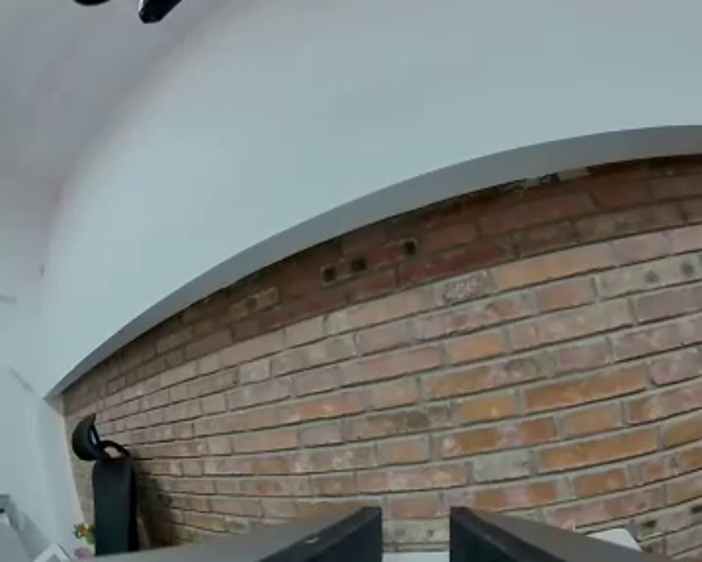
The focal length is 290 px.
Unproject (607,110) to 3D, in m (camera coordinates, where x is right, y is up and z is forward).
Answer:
(0.401, 0.324, 0.377)

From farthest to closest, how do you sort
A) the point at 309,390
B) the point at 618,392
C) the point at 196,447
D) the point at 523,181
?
the point at 196,447 → the point at 309,390 → the point at 523,181 → the point at 618,392

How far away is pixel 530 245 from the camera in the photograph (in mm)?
507

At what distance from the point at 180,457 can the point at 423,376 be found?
2.825 ft

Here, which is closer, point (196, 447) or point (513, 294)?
point (513, 294)

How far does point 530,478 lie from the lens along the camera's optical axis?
0.376 meters

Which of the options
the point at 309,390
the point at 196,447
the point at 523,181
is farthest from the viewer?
the point at 196,447

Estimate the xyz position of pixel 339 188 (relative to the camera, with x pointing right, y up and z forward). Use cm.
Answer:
(-2.4, 17.0, 56.9)

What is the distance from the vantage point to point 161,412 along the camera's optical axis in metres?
0.928

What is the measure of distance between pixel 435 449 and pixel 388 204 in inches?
18.78

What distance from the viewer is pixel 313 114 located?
0.671 m

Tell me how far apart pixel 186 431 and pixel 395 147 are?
3.179ft

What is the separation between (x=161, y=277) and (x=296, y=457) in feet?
1.999

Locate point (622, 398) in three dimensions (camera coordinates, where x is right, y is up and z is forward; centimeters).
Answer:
(46.4, -17.8, 34.4)

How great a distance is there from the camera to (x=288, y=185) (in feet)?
2.090

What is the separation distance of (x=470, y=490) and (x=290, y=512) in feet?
1.481

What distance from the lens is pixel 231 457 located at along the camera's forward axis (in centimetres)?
71.7

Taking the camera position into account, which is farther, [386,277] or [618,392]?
[386,277]

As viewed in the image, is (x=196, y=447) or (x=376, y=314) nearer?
(x=376, y=314)

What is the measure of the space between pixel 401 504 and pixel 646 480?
1.588 ft

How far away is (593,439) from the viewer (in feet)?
1.134

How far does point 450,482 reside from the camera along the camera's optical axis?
1.450ft

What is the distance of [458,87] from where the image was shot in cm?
51.7
